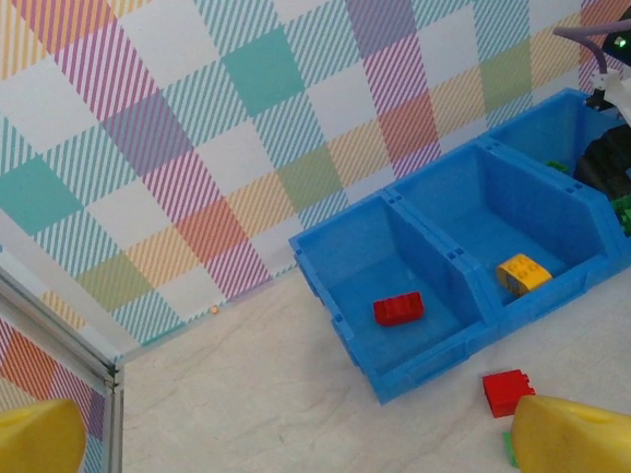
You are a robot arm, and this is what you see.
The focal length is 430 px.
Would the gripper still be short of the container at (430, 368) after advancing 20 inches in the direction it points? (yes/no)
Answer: no
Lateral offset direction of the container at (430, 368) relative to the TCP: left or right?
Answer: right
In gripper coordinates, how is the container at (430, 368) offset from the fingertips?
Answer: right: 5.9 inches / down: 9.4 inches / forward: 11.7 inches
